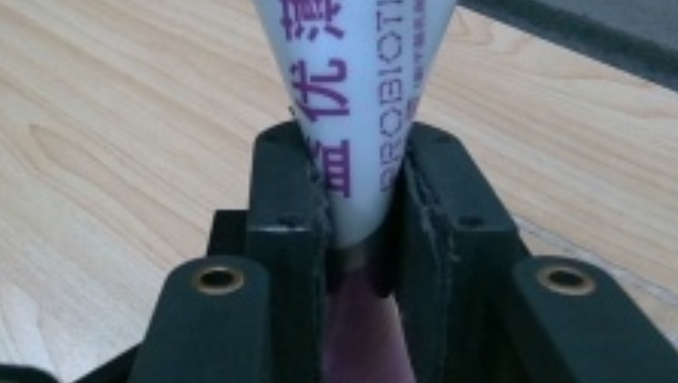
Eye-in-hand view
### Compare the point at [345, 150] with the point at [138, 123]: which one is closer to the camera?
The point at [345, 150].

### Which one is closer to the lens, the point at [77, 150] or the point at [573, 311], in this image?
The point at [573, 311].

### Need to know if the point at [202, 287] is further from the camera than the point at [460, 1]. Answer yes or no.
No.

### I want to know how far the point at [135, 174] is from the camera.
26.4 centimeters.

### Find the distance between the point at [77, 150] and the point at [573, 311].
24.3 centimeters.

